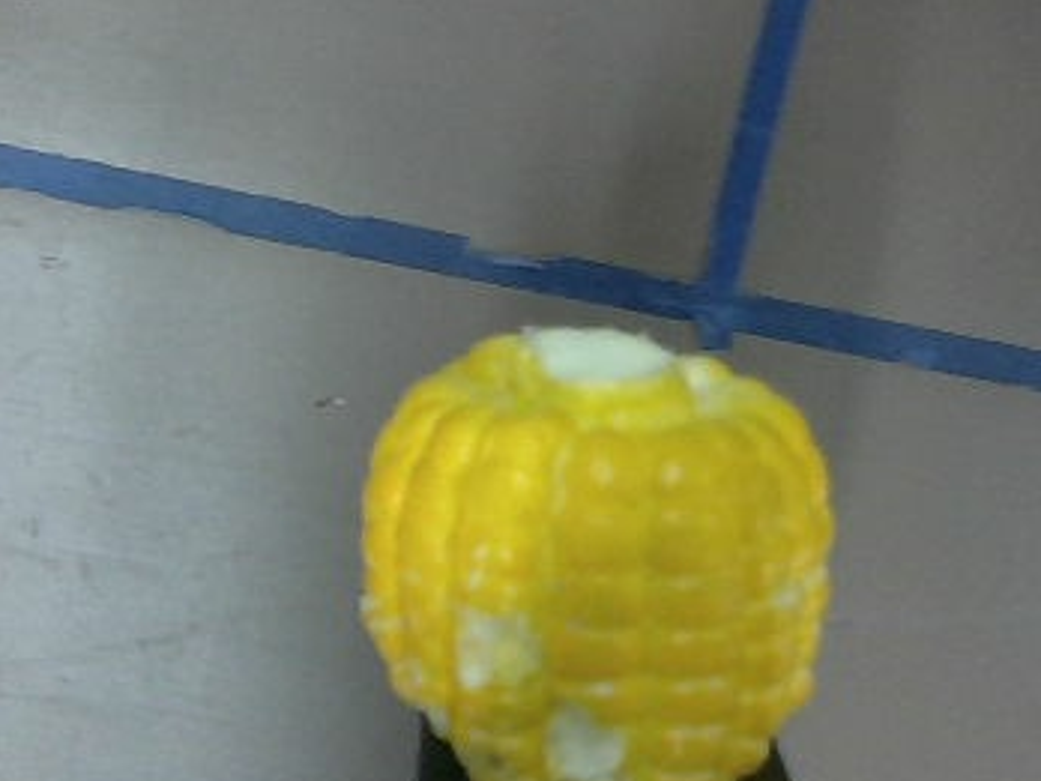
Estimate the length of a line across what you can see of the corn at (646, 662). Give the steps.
Real size ≈ 4.1 cm
Edges: (382, 656), (810, 667)
Size in the image = √((810 - 382)² + (667 - 656)²) = 428 px
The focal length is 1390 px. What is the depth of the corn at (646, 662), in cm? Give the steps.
Depth = focal length · real size / size in the image = 1390 · 4.1 / 428 = 13.3 cm
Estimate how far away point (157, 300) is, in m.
0.333
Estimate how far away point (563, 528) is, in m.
0.127
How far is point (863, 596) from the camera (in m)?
0.357
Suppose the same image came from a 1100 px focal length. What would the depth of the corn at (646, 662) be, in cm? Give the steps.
Depth = focal length · real size / size in the image = 1100 · 4.1 / 428 = 10.5 cm
